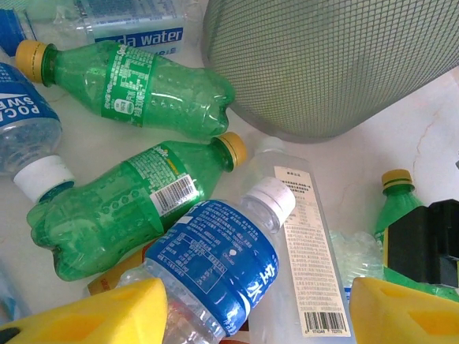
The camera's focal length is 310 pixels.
Suppose the image were accidentally flipped horizontally. Would the Pocari Sweat bottle near (x=216, y=261) then show up to the right or left of the glossy green bottle near (x=91, y=222)? Answer: Left.
If the Pocari Sweat bottle near (x=216, y=261) slides left in the image, does the sideways gap between it and the glossy green bottle near (x=91, y=222) get smaller? Answer: Yes.
